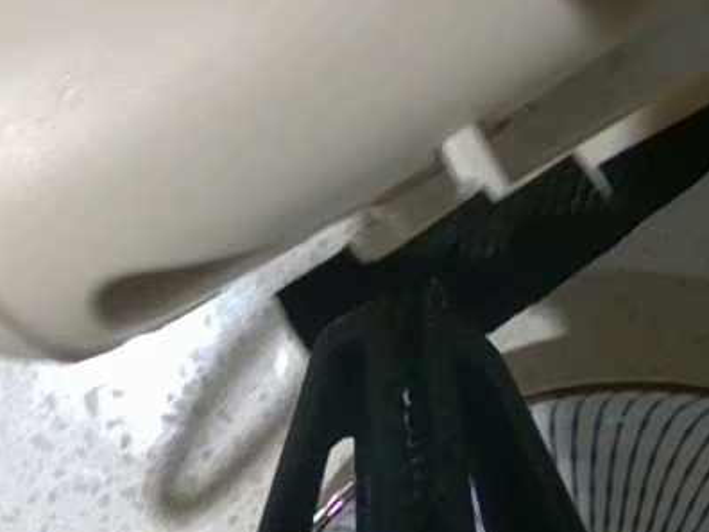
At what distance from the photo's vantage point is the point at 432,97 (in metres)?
0.12

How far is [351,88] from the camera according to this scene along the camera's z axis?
0.12 metres

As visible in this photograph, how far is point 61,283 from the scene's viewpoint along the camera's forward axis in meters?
0.12

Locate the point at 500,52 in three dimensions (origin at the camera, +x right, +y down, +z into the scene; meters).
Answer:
(0.015, -0.021, 0.122)

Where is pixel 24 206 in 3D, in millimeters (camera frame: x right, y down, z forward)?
(-33, -6, 118)

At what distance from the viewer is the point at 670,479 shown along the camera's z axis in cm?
27.2

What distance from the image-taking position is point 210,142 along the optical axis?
0.389 feet

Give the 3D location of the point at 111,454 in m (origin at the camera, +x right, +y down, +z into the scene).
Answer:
(-0.062, 0.048, 0.290)

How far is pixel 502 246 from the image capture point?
0.13 m

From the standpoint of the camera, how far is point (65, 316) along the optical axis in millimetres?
126

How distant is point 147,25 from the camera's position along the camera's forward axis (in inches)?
4.52

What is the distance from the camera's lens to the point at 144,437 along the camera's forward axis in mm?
290
